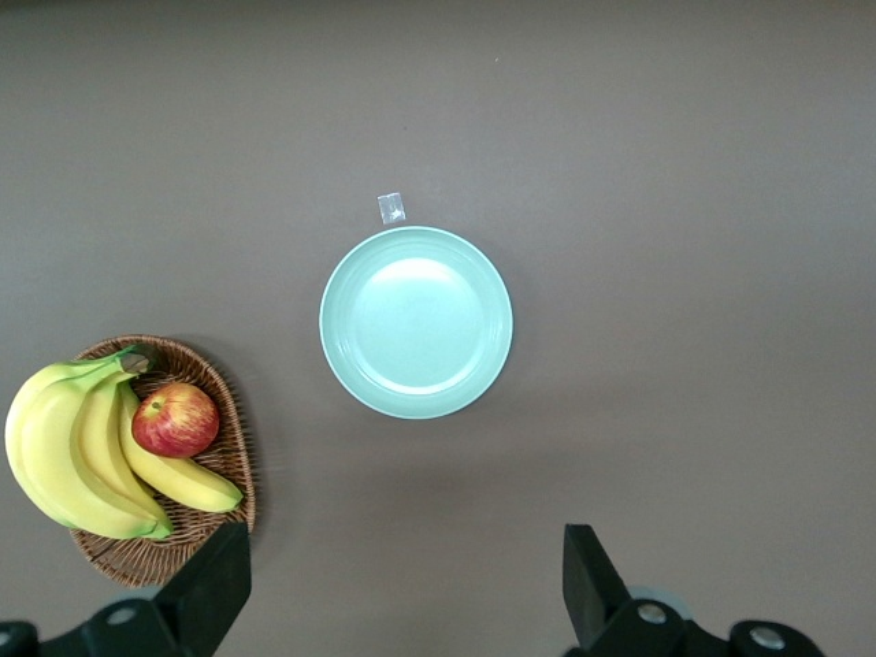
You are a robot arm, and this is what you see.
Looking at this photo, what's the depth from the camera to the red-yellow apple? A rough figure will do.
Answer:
About 0.50 m
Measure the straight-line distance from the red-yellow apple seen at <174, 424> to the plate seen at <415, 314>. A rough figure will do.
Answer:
About 0.26 m
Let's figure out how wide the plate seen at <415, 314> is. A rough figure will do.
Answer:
About 0.20 m
